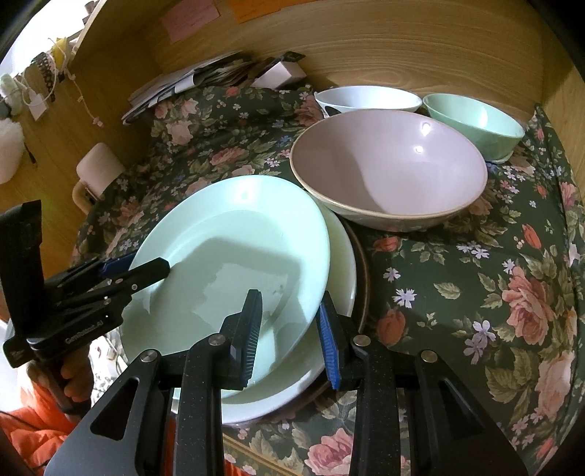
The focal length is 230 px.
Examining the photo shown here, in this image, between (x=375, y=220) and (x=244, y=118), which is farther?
(x=244, y=118)

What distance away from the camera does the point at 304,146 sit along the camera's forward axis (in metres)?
0.18

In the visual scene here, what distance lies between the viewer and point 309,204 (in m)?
0.15

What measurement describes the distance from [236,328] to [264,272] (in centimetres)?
6.6

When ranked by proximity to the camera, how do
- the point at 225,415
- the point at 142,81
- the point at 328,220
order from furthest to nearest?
the point at 142,81, the point at 328,220, the point at 225,415

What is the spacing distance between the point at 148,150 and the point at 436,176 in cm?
47.8

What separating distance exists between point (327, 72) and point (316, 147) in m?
0.23

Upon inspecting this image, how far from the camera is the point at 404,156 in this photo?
0.611ft

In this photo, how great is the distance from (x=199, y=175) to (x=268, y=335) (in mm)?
277

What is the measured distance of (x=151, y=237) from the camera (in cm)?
19.4

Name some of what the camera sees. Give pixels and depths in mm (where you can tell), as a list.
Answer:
- mauve bowl [388, 165]: 194 mm
- dark floral tablecloth [475, 293]: 106 mm
- mint bowl [475, 121]
- white plate [344, 256]: 130 mm
- pale green plate [234, 249]: 174 mm

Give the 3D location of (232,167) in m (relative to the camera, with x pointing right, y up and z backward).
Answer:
(-0.073, 0.104, -0.296)

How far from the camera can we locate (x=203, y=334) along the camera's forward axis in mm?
136

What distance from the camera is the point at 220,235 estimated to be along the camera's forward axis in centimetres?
18.8

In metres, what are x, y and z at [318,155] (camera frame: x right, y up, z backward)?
(0.029, 0.076, -0.186)

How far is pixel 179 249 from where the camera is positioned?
0.639 ft

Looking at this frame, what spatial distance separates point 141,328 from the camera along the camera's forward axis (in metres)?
0.14

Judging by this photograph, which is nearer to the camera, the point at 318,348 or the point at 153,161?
the point at 318,348
